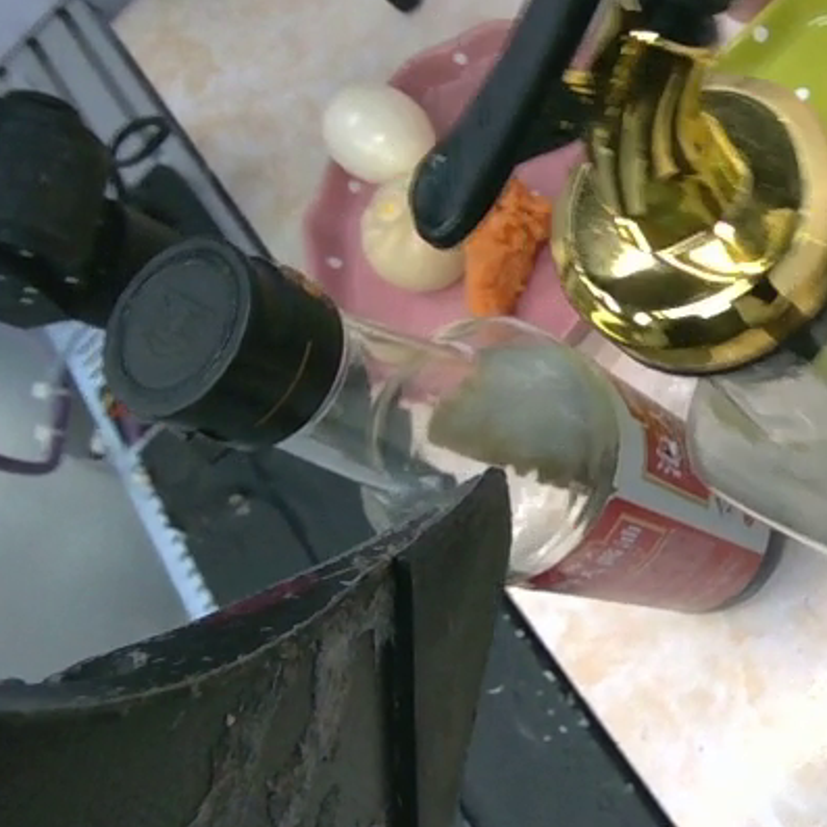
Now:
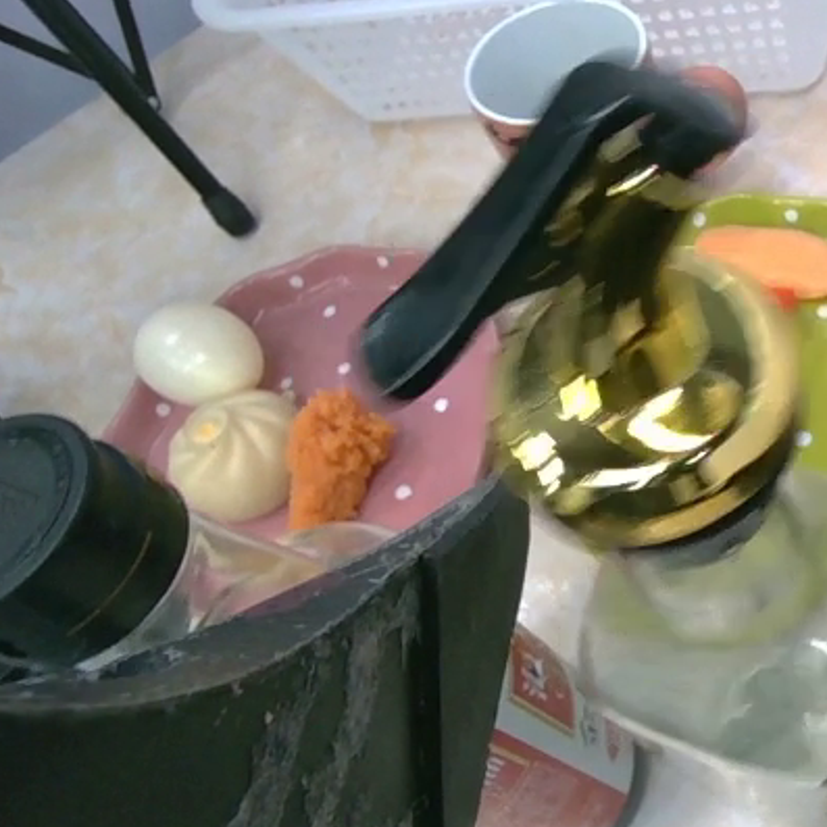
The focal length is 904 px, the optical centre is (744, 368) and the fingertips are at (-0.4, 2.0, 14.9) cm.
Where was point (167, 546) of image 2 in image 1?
[327, 350]
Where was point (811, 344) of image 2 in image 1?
out of view
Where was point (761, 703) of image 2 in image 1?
out of view
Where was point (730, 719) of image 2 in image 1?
out of view
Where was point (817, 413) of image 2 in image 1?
out of view
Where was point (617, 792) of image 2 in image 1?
[753, 553]
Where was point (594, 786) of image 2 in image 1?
[731, 548]
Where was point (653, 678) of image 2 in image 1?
[761, 472]
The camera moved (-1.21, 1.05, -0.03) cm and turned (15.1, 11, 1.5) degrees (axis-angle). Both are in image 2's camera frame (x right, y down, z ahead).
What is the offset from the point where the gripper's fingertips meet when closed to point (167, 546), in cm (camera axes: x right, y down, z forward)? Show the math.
In image 1: (327, 350)
Lens distortion: small
Without the rotation = (327, 350) rotated by (-15.1, -11, -1.5) degrees = (75, 622)
Disparity in x = 75 - 167 = -92 px
Pixels from centre = 75 - 744 = -669 px
Depth = (focal length · move right - pixels from centre · move ahead) / disparity = (904 · (-1.21) - (-669) · (-0.03)) / (-92) = (-1093.84 - 20.07) / (-92) = -1113.91 / (-92) = 12.1 cm
Right of the camera = (x - centre x) · depth / focal length = (167 - 744) · 12.1 / 904 = -7.7 cm
Down from the camera = (y - centre y) · depth / focal length = (546 - 368) · 12.1 / 904 = 2.4 cm
From the fingertips = (right, down, depth) - fingertips = (-7.7, 2.4, 12.1) - (-0.4, 2.0, 14.9) = (-7.3, 0.4, -2.8) cm
Between the fingers? no
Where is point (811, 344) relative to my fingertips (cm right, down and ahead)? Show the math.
In image 1: out of view, so can't triangulate
Depth ≈ 40.1 cm
Right of the camera = (x - centre x) · depth / focal length = (811 - 744) · 40.1 / 904 = 3.0 cm
Down from the camera = (y - centre y) · depth / focal length = (344 - 368) · 40.1 / 904 = -1.1 cm
From the fingertips = (right, down, depth) - fingertips = (3.0, -1.1, 40.1) - (-0.4, 2.0, 14.9) = (3.4, -3.1, 25.2) cm
Between the fingers? no
